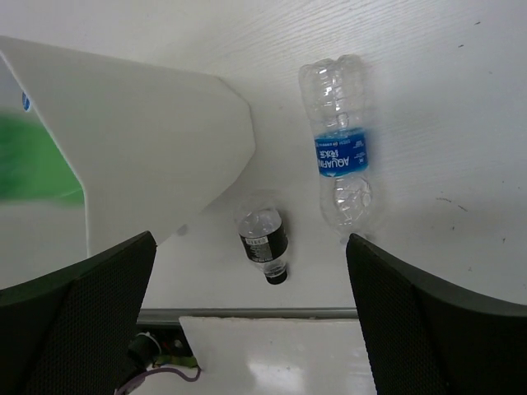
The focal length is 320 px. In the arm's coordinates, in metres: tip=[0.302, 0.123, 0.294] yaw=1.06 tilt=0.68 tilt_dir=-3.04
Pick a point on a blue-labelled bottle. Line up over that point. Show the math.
Blue-labelled bottle: pixel (332, 84)
Where the gripper would land: (347, 152)
Offset right in the picture ≈ -0.033 m
Offset up in the picture ≈ 0.069 m
Picture right, in the arm's axes = (cos(yaw), sin(yaw)) = (cos(1.06), sin(1.06)) = (0.489, 0.872)
Picture up, in the arm's axes = (-sin(yaw), cos(yaw)) = (-0.872, 0.489)
Move = offset right × picture right + offset up × picture up = -0.033 × (0.489, 0.872) + 0.069 × (-0.872, 0.489) = (-0.076, 0.005) m
Goal = tip + move = (0.302, 0.123) + (-0.076, 0.005) = (0.226, 0.128) m
Distance to move = √((-0.076)² + 0.005²) = 0.076 m
Lined up to begin with (within 0.02 m)? 0.076 ≥ 0.02, so no
